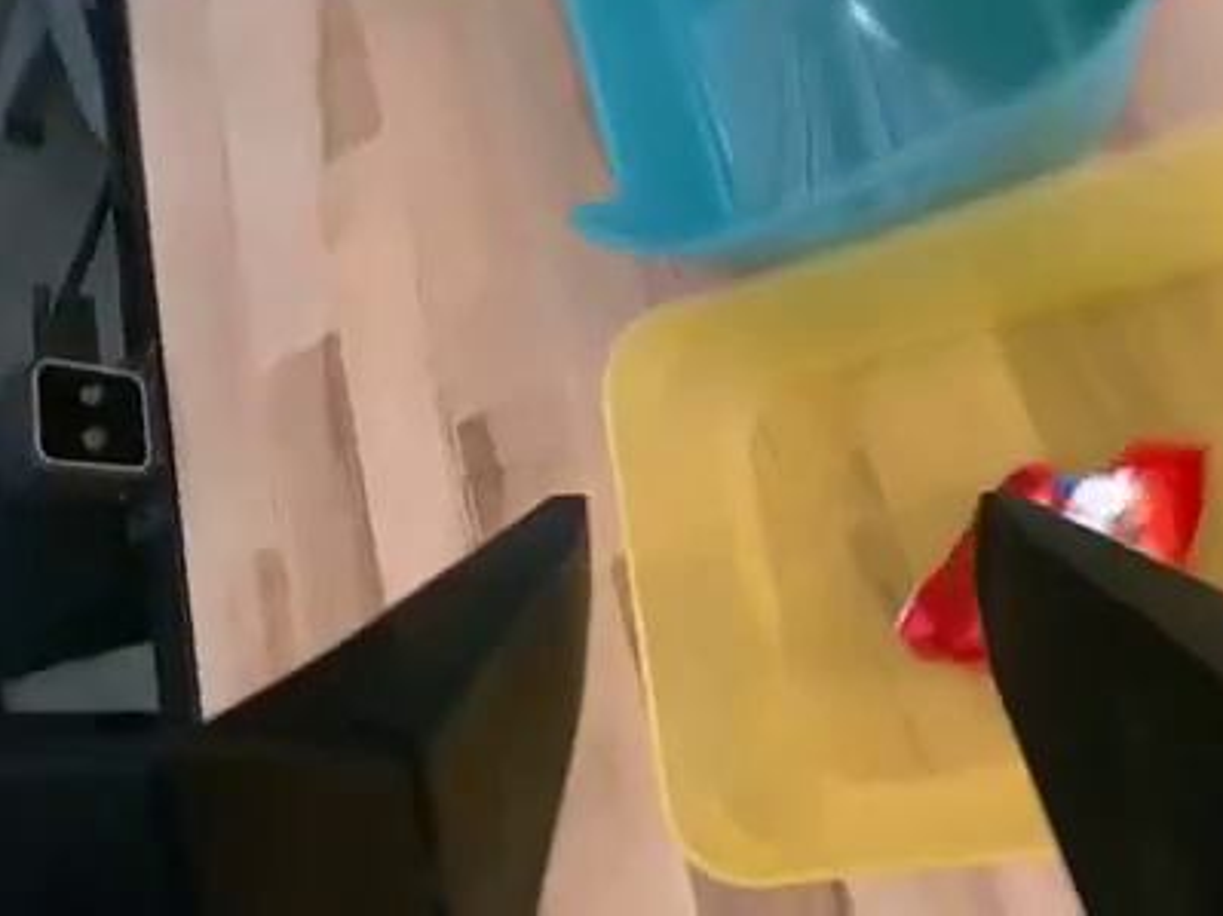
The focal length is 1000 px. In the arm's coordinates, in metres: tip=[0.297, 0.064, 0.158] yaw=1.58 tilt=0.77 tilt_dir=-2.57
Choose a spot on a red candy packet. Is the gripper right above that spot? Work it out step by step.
Red candy packet: at (1135, 500)
Spot straight below the gripper: (1044, 590)
Error right in the picture ≈ 0.025 m
Error up in the picture ≈ 0.018 m
Picture right, in the arm's axes = (cos(yaw), sin(yaw)) = (cos(1.58), sin(1.58)) = (-0.009, 1.000)
Picture up, in the arm's axes = (-sin(yaw), cos(yaw)) = (-1.000, -0.009)
Move = error right * picture right + error up * picture up = 0.025 * (-0.009, 1.000) + 0.018 * (-1.000, -0.009) = (-0.018, 0.025) m
Goal = tip + move = (0.297, 0.064) + (-0.018, 0.025) = (0.279, 0.089) m
Length of the move = sqrt((-0.018)^2 + 0.025^2) = 0.031 m
Lined up (within 0.02 m)? 0.031 >= 0.02, so no
